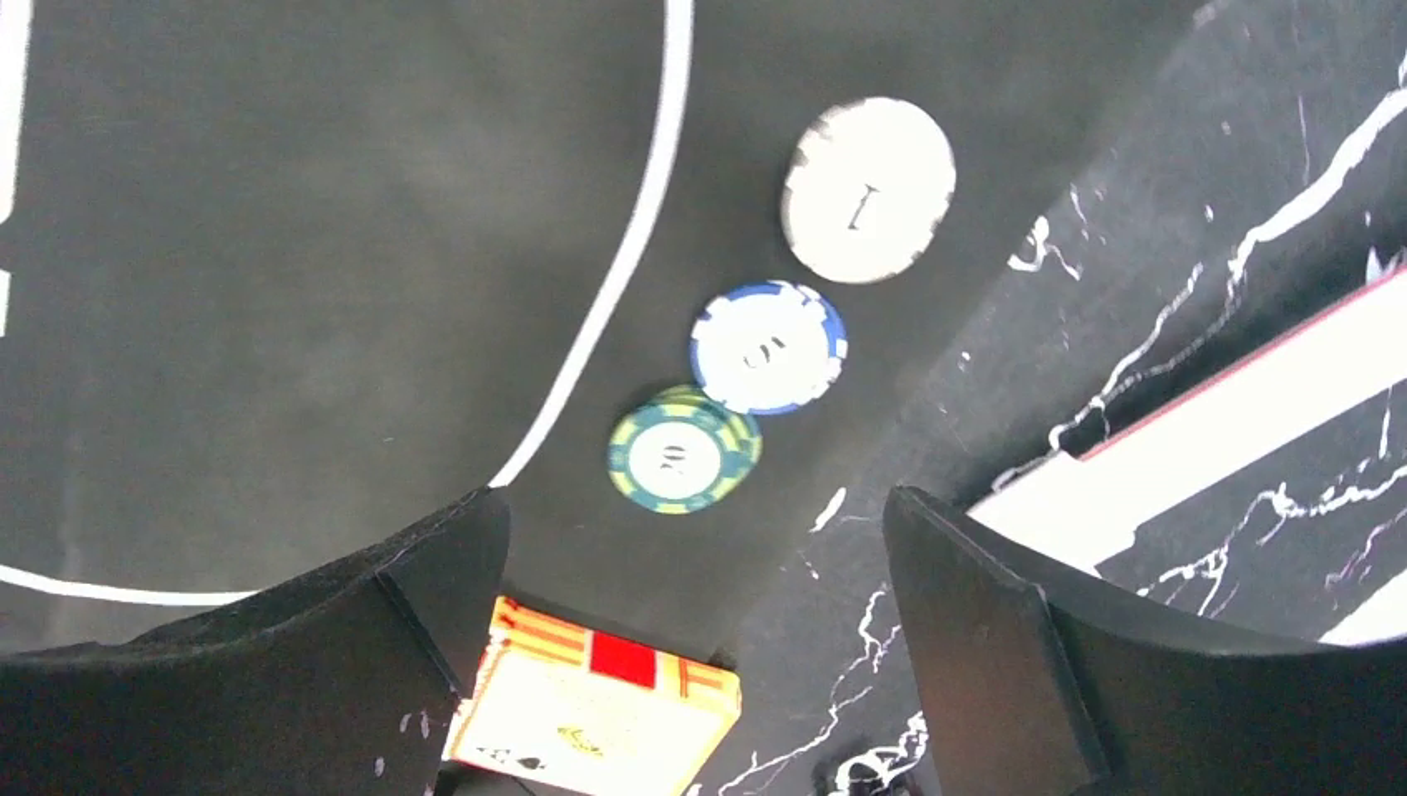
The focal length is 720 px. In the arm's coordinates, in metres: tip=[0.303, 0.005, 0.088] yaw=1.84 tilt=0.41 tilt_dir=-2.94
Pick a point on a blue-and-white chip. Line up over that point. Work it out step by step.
Blue-and-white chip: pixel (769, 344)
Going straight down, the gripper lands at: (689, 369)
Offset right in the image ≈ 0.023 m
Offset up in the image ≈ 0.007 m
Image right, in the arm's axes = (cos(yaw), sin(yaw)) = (cos(1.84), sin(1.84)) = (-0.266, 0.964)
Image up, in the arm's axes = (-sin(yaw), cos(yaw)) = (-0.964, -0.266)
Move = offset right × image right + offset up × image up = 0.023 × (-0.266, 0.964) + 0.007 × (-0.964, -0.266) = (-0.013, 0.020) m
Goal = tip + move = (0.303, 0.005) + (-0.013, 0.020) = (0.290, 0.025) m
Length of the move = √((-0.013)² + 0.020²) = 0.024 m
Lined up to begin with (within 0.02 m)? 0.024 ≥ 0.02, so no
